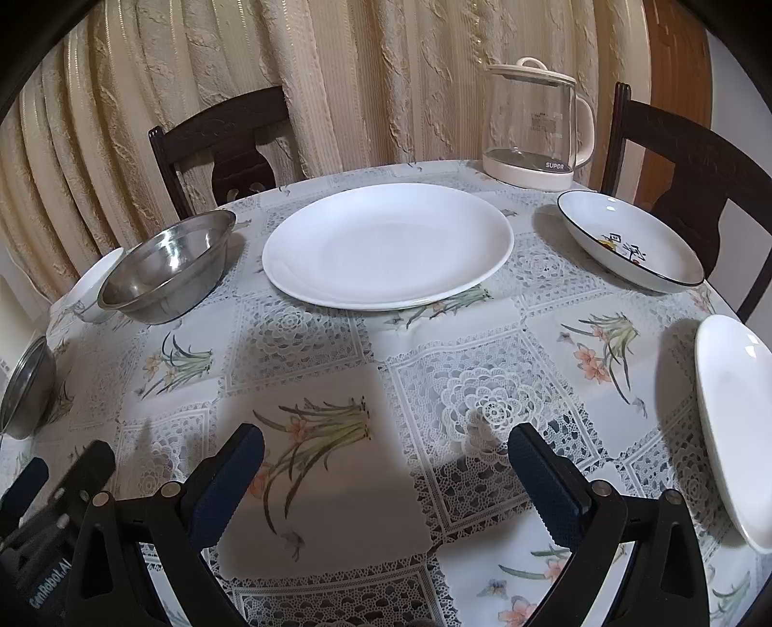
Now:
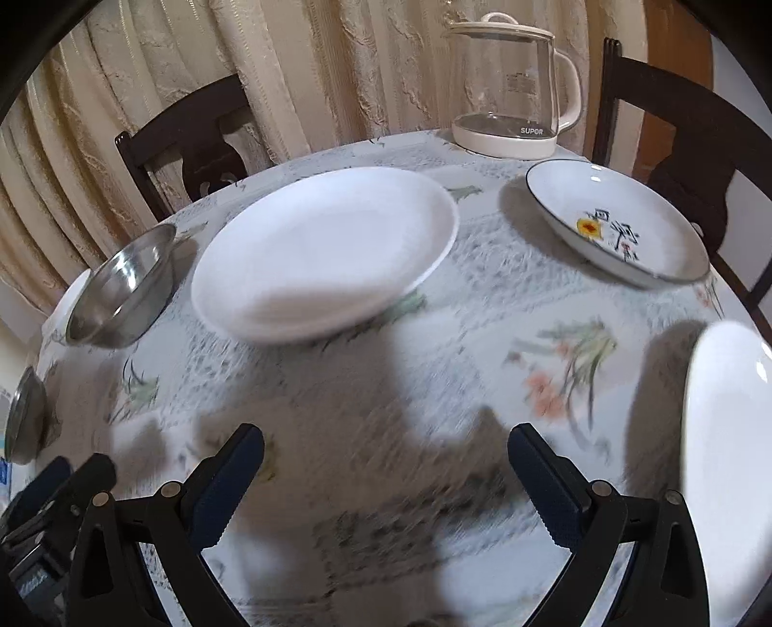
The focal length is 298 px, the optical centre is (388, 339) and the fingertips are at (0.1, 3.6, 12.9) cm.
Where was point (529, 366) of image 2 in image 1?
[577, 344]
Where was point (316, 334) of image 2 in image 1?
[400, 311]
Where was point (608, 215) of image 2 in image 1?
[620, 238]
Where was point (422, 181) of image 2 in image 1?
[475, 199]
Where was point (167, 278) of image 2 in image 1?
[221, 261]
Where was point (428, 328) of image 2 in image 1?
[496, 312]
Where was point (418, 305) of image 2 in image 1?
[483, 295]
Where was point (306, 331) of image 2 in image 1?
[391, 308]
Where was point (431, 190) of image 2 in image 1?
[484, 207]
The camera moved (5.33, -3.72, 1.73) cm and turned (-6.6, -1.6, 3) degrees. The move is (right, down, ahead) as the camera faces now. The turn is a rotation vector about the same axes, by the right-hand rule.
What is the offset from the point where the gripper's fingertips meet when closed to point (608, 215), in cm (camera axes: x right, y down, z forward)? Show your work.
Same point in image 1: (620, 238)
Lens distortion: too large to triangulate
Depth by eye ≈ 20.3 cm
Right of the camera ≈ 20.5 cm
Down from the camera ≈ -11.5 cm
From the fingertips = (right, down, depth) − fingertips = (20.5, -11.5, 20.3) − (0.1, 3.6, 12.9) = (20.4, -15.1, 7.4) cm
Would the fingertips close on that exact spot? no
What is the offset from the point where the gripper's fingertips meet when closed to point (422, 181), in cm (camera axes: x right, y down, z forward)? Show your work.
Same point in image 1: (475, 199)
Lens distortion: too large to triangulate
Depth by eye ≈ 22.0 cm
Right of the camera ≈ 2.8 cm
Down from the camera ≈ -13.1 cm
From the fingertips = (right, down, depth) − fingertips = (2.8, -13.1, 22.0) − (0.1, 3.6, 12.9) = (2.7, -16.7, 9.1) cm
Would the fingertips close on that exact spot? no
